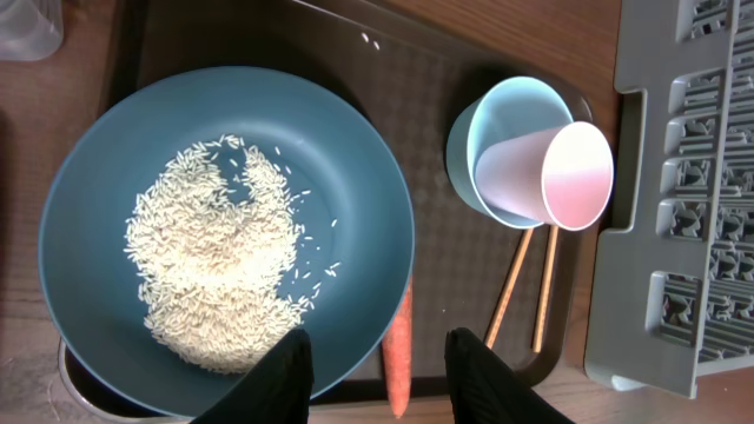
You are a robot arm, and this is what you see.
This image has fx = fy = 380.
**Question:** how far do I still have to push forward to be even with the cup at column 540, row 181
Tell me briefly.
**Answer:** The cup at column 540, row 181 is 16.7 centimetres ahead.

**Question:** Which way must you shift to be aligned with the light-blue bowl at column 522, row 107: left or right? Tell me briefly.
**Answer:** Should be right.

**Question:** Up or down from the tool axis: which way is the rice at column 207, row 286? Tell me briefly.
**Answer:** Shift down.

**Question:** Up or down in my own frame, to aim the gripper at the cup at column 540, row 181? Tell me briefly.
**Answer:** The gripper should go down.

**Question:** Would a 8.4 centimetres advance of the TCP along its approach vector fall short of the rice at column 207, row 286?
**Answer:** yes

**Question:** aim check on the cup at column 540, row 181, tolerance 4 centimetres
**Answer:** no

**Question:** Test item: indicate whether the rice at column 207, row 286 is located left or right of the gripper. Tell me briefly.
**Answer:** Left for the rice at column 207, row 286.

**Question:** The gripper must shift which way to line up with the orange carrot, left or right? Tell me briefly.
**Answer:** From what I can see, right.

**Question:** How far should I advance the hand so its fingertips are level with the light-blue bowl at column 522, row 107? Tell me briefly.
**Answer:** Roughly 25.8 centimetres.

